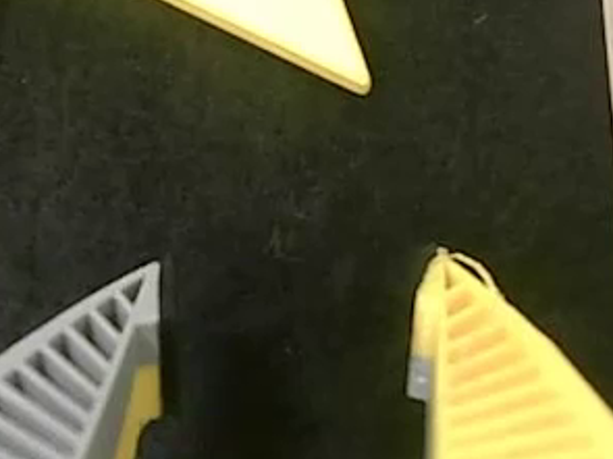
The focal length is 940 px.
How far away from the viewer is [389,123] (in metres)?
0.135

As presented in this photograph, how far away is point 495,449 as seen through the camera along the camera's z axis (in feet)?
0.316

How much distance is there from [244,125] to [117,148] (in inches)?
0.74

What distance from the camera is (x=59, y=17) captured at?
135mm

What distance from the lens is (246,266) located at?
0.439 ft

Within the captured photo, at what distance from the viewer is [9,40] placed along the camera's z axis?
135 mm

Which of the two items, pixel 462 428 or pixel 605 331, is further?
pixel 605 331

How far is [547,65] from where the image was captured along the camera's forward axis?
135mm

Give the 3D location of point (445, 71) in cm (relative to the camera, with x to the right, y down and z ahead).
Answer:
(2.0, -2.3, 13.5)

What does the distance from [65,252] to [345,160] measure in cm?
4.2

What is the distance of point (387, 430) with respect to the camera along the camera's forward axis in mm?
133

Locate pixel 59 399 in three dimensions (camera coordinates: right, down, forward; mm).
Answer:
(-26, 18, 98)

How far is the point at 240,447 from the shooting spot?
0.435 feet

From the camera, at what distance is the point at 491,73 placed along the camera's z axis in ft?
0.443

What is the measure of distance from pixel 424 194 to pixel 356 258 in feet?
0.044

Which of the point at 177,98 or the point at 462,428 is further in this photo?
the point at 177,98

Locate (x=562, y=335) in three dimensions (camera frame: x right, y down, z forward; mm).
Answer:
(35, 14, 134)

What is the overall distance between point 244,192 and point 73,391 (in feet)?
0.140

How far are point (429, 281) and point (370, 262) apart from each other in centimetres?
1.2

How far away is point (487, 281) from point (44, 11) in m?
0.075

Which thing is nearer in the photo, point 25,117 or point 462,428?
point 462,428
